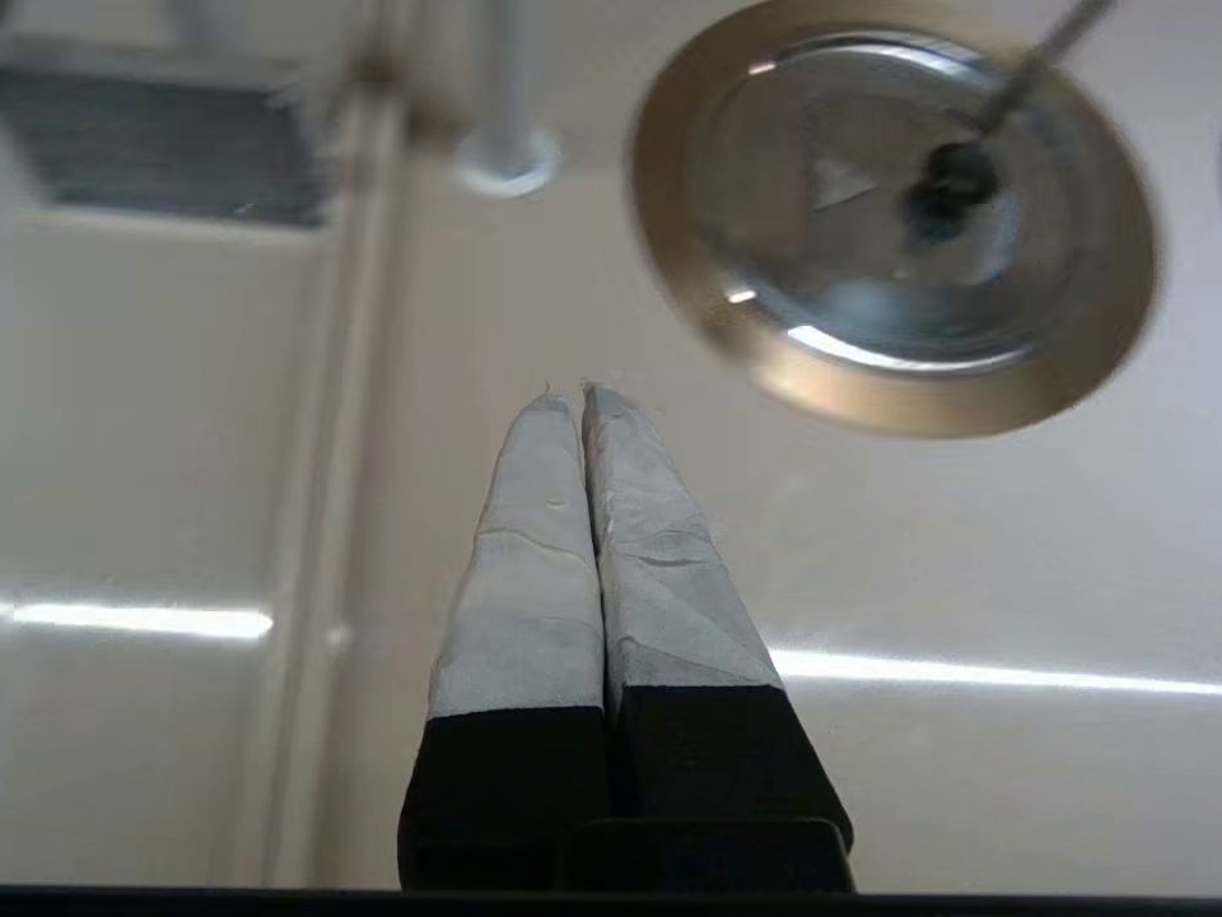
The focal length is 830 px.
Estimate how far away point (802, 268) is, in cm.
46.3
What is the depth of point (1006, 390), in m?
0.442
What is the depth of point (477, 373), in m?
0.434
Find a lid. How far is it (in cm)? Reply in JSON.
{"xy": [872, 275], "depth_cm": 46.3}
